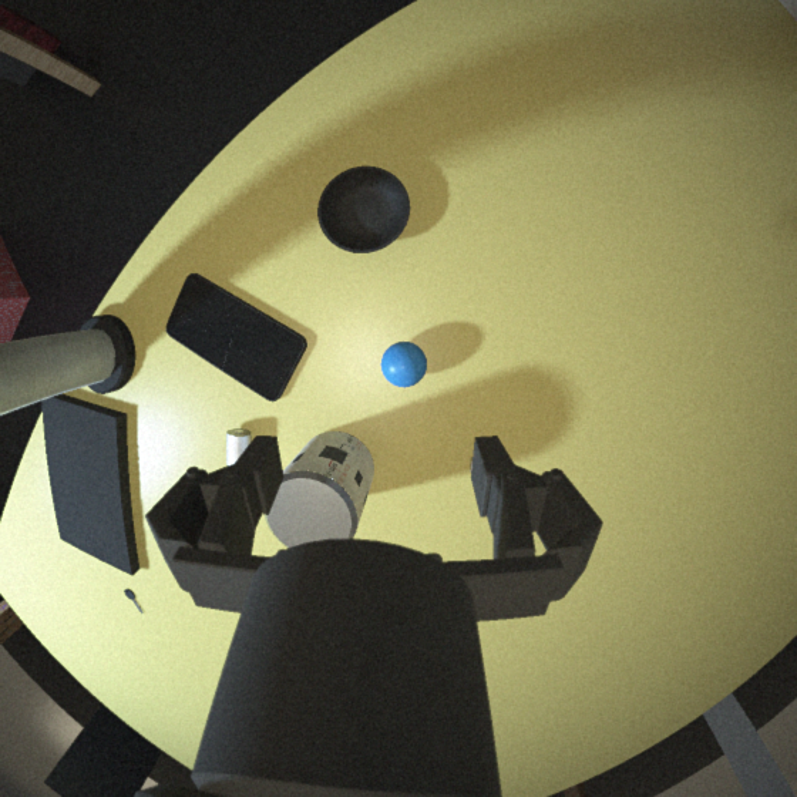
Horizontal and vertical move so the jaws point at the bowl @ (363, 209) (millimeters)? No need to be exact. 24 to the left; 100 up
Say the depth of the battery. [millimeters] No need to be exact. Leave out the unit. 369
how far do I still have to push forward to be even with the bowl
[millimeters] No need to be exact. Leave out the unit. 245
